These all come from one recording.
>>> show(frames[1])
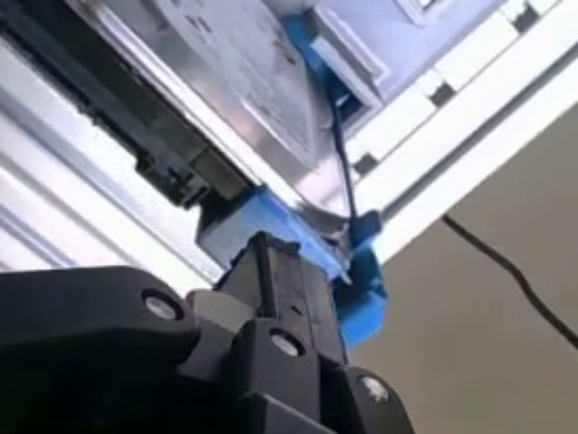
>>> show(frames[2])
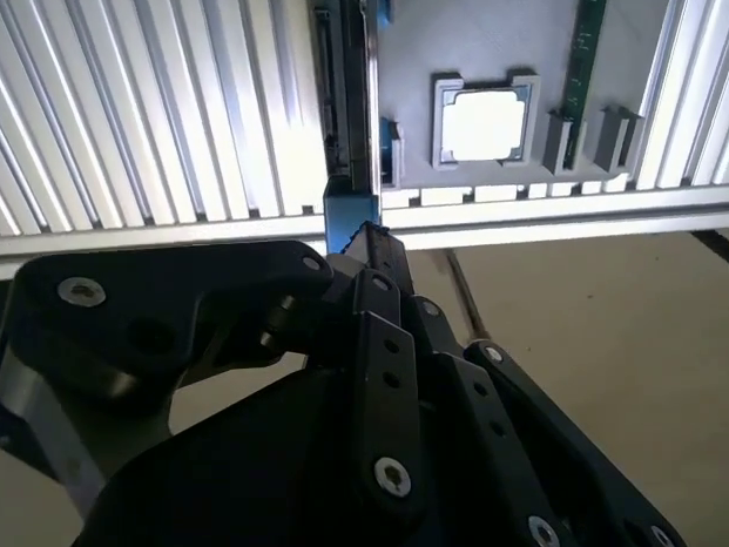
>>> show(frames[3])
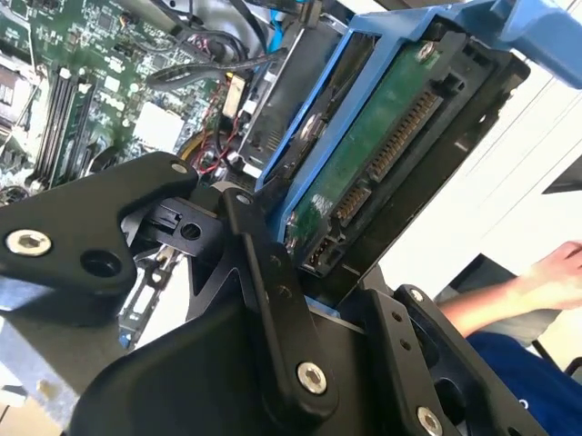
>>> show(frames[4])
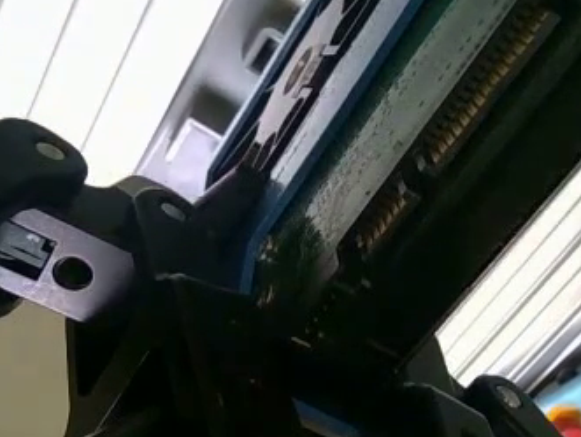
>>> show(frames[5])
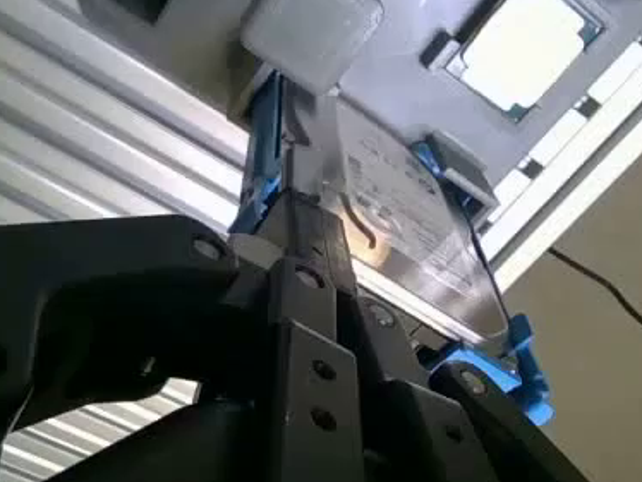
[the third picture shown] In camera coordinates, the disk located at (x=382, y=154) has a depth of 10.1 cm.
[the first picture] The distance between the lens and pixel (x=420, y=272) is 132.1 cm.
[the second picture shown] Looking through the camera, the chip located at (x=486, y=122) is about 28.9 cm away.
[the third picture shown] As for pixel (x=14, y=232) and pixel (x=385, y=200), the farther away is pixel (x=385, y=200).
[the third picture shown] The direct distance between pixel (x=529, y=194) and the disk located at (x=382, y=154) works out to 47.7 cm.
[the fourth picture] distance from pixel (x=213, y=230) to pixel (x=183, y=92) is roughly 32.6 cm
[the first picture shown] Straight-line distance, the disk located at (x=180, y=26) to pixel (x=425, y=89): 15.8 cm.
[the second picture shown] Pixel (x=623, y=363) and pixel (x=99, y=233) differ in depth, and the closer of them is pixel (x=99, y=233).
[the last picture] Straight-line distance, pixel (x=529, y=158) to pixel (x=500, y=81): 5.8 cm.
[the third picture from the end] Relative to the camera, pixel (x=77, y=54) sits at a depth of 37.3 cm.
